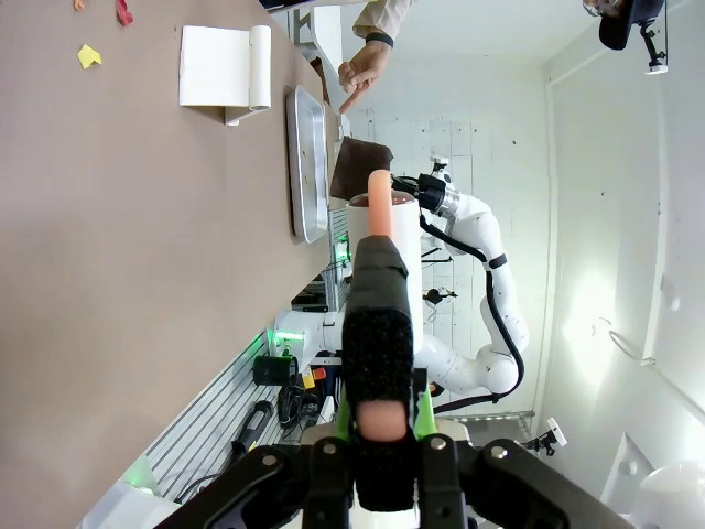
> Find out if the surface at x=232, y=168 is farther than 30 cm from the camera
Yes.
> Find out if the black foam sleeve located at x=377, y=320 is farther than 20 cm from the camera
No.
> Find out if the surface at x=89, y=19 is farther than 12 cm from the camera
Yes.
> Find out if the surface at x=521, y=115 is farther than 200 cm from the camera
Yes.
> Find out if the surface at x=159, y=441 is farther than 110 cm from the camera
No.
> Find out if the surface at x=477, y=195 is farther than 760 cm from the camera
No.
